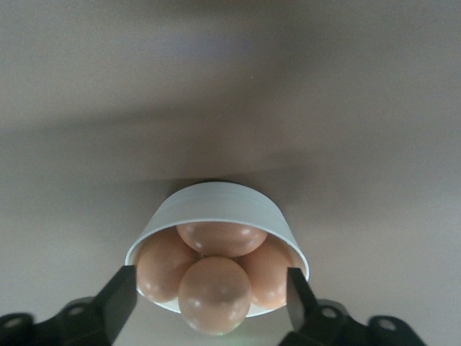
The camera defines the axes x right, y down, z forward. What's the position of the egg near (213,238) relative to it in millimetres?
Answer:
[-11, 37, 162]
